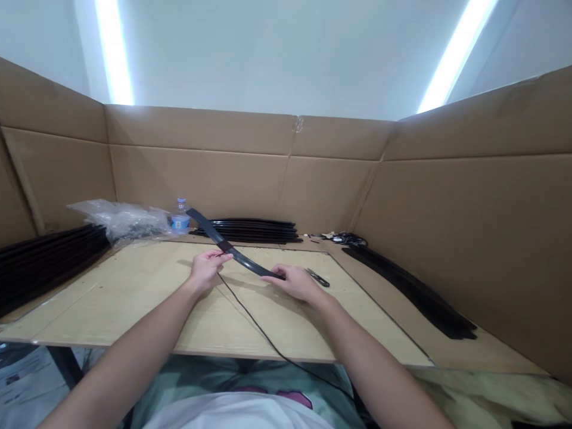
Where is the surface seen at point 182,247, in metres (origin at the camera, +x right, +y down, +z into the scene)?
(-0.367, 0.157, 0.608)

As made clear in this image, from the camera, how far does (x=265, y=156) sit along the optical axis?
747 millimetres

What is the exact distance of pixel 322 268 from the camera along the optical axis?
64.2cm

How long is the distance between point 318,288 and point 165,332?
0.297 m

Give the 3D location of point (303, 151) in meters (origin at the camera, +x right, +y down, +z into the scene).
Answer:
(0.059, -0.322, 0.771)

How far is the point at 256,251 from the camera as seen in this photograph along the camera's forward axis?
68.0cm

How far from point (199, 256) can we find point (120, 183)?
0.625 meters

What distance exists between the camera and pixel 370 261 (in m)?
0.750

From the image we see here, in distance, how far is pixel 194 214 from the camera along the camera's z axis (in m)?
0.443

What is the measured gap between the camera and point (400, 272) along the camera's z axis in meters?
0.693

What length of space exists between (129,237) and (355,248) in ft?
2.831

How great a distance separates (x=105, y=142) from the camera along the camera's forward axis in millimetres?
561

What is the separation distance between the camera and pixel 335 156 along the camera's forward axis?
2.675 ft

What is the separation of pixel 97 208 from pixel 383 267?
39.45 inches

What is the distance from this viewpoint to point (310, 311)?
438mm

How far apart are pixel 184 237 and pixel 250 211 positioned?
1.047 ft

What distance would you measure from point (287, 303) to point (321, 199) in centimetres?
58.4

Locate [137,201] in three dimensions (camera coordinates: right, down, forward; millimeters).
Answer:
(-645, -78, 688)
